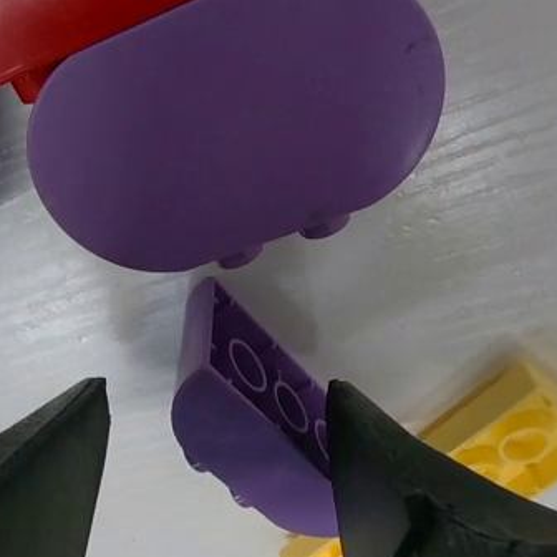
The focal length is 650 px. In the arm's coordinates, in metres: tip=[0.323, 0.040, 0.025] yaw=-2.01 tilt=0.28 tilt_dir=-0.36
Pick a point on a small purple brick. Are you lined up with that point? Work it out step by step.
Small purple brick: pixel (251, 400)
Going straight down, the gripper lands at: (214, 395)
Error right in the picture ≈ 0.008 m
Error up in the picture ≈ 0.006 m
Picture right, in the arm's axes = (cos(yaw), sin(yaw)) = (cos(-2.01), sin(-2.01)) = (-0.425, -0.905)
Picture up, in the arm's axes = (-sin(yaw), cos(yaw)) = (0.905, -0.425)
Move = error right × picture right + error up × picture up = 0.008 × (-0.425, -0.905) + 0.006 × (0.905, -0.425) = (0.002, -0.010) m
Goal = tip + move = (0.323, 0.040) + (0.002, -0.010) = (0.325, 0.030) m
Distance to move = √(0.002² + (-0.010)²) = 0.010 m
Lined up (within 0.02 m)? 0.010 < 0.02, so yes
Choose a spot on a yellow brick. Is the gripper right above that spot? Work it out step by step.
Yellow brick: pixel (524, 425)
Going straight down, the gripper lands at: (214, 395)
Error right in the picture ≈ 0.075 m
Error up in the picture ≈ -0.013 m
Picture right, in the arm's axes = (cos(yaw), sin(yaw)) = (cos(-2.01), sin(-2.01)) = (-0.425, -0.905)
Picture up, in the arm's axes = (-sin(yaw), cos(yaw)) = (0.905, -0.425)
Move = error right × picture right + error up × picture up = 0.075 × (-0.425, -0.905) + (-0.013) × (0.905, -0.425) = (-0.044, -0.062) m
Goal = tip + move = (0.323, 0.040) + (-0.044, -0.062) = (0.279, -0.022) m
Distance to move = √((-0.044)² + (-0.062)²) = 0.076 m
Lined up (within 0.02 m)? 0.076 ≥ 0.02, so no
